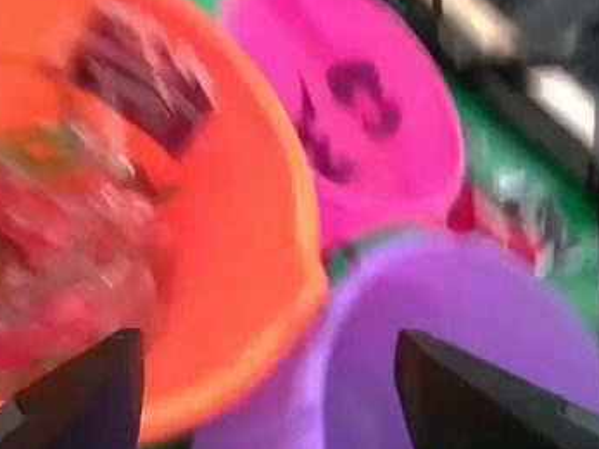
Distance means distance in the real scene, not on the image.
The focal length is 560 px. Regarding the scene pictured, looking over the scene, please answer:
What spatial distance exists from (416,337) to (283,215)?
0.10m

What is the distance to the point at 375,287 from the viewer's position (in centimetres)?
23.9

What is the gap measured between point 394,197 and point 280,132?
0.477 feet

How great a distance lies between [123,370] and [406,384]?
0.166ft

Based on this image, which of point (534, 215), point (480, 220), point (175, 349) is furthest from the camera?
point (534, 215)

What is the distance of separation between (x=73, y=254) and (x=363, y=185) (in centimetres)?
20.3

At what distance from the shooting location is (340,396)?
0.32 m

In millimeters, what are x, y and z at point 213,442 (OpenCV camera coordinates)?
(-37, 92, 229)

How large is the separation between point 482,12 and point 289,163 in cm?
54.6

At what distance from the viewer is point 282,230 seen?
199 millimetres

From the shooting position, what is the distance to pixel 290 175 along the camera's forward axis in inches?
8.04

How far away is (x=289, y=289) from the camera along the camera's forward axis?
0.589ft

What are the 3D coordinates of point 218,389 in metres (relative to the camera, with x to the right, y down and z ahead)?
(-0.023, 0.046, 0.151)

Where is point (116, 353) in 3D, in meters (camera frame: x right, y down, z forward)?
(-0.030, 0.021, 0.087)

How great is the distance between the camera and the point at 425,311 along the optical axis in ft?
0.90

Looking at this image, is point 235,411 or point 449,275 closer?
point 235,411

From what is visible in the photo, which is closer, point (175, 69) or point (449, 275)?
point (175, 69)

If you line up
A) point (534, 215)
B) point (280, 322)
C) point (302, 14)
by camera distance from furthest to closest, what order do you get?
point (534, 215) > point (302, 14) > point (280, 322)

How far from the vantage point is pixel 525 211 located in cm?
53.0

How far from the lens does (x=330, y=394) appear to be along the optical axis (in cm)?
32.1

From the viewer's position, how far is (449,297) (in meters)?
0.27

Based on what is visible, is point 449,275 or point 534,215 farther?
point 534,215

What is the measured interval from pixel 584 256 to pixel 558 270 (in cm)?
5.4
